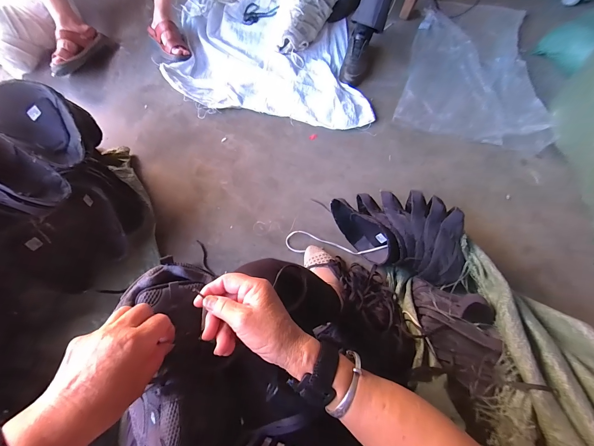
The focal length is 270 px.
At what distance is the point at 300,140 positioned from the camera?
979 mm

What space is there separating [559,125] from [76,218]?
153.5cm

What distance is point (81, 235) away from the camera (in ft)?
2.28

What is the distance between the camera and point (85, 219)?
0.70 meters

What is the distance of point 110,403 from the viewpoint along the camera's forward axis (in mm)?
228

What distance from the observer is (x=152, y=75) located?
3.527ft

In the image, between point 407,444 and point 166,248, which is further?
point 166,248

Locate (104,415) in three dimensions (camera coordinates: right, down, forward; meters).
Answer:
(-0.161, 0.162, 0.224)

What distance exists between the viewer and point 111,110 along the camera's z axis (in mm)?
1048

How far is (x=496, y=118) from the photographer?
3.423 feet

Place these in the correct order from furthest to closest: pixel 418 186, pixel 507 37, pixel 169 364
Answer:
pixel 507 37
pixel 418 186
pixel 169 364

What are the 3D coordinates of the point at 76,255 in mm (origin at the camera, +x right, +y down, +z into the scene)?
(-567, 85, 687)

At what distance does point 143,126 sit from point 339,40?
917 millimetres

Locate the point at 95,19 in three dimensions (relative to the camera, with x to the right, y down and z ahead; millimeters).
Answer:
(-979, -989, 1299)

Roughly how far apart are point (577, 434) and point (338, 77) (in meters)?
1.21

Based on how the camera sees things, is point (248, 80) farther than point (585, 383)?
Yes

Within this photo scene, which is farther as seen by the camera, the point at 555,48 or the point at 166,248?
the point at 555,48

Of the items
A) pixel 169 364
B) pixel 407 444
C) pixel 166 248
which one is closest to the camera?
pixel 407 444

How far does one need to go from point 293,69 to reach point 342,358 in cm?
112.0

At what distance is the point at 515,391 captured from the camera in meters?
0.53

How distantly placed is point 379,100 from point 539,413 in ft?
3.43

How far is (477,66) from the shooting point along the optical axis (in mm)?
1133

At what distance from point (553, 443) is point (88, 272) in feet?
3.38
